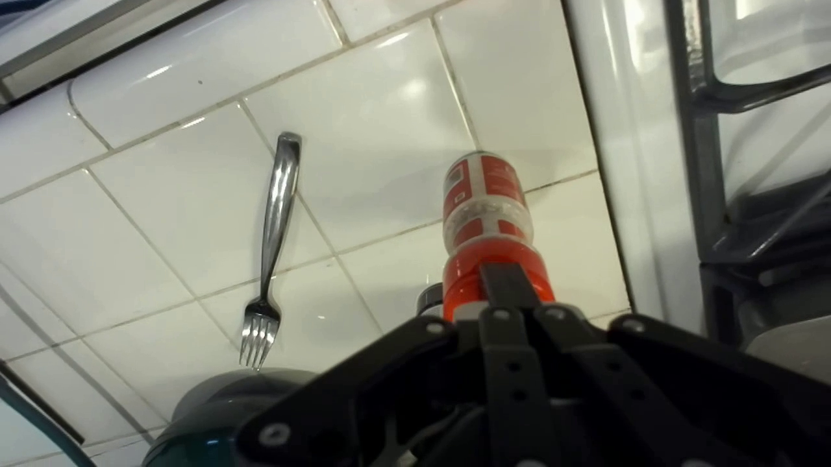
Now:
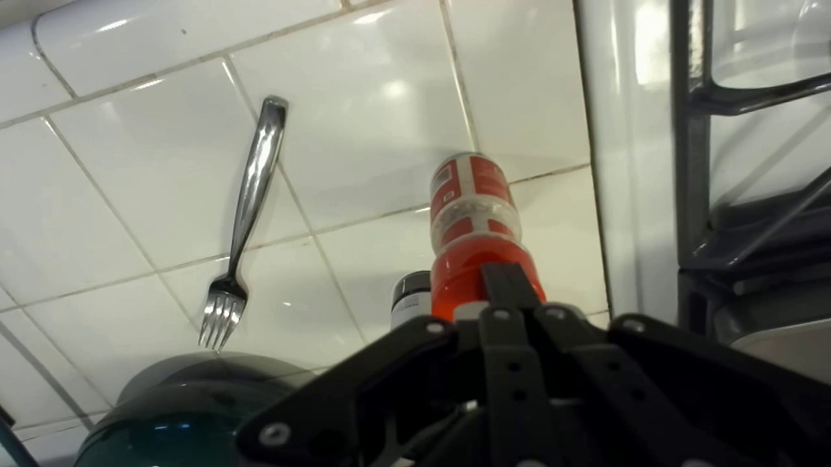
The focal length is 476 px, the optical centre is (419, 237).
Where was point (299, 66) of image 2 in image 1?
[308, 102]
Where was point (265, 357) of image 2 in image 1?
[302, 371]
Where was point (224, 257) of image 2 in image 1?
[256, 281]
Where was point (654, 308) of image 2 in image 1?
[678, 304]
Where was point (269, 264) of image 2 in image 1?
[298, 286]
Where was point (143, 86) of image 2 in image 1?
[169, 133]
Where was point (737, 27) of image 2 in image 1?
[741, 16]
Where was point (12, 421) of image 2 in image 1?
[81, 439]
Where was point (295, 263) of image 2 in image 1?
[322, 283]
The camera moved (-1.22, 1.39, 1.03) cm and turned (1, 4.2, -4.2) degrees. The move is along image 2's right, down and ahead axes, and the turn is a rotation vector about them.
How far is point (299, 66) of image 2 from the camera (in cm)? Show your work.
Same point in image 1: (308, 102)
Lens distortion: small
With the camera's turn undone = (308, 102) rotated by (-1, -4.2, 4.2) degrees = (281, 99)
Shift in y = 99 - 66 = 33 px
Pixels from centre = 99 - 237 = -138 px
Depth = (focal length * move down - pixels from centre * move ahead) / shift = (476 * 1.39 - (-138) * 1.03) / 33 = (661.64 - (-142.14)) / 33 = 803.78 / 33 = 24.4 cm
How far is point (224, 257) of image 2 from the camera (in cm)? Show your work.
Same point in image 1: (256, 281)
Lens distortion: small
With the camera's turn undone = (256, 281) rotated by (-1, -4.2, 4.2) degrees = (212, 277)
Shift in y = 277 - 257 = 20 px
Pixels from centre = 277 - 237 = 40 px
Depth = (focal length * move down - pixels from centre * move ahead) / shift = (476 * 1.39 - 40 * 1.03) / 20 = (661.64 - 41.2) / 20 = 620.44 / 20 = 31.0 cm
